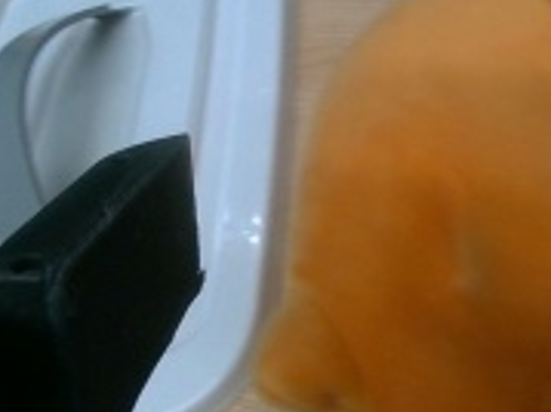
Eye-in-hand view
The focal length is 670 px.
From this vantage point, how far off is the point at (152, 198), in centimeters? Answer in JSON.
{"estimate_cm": 8.7}
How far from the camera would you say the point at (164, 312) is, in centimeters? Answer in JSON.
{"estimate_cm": 9.1}
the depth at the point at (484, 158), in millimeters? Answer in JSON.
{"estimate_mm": 127}
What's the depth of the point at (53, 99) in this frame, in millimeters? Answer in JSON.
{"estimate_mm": 318}
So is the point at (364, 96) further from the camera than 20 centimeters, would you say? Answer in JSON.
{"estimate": false}
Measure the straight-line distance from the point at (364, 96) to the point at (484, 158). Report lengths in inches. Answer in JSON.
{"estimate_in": 1.3}
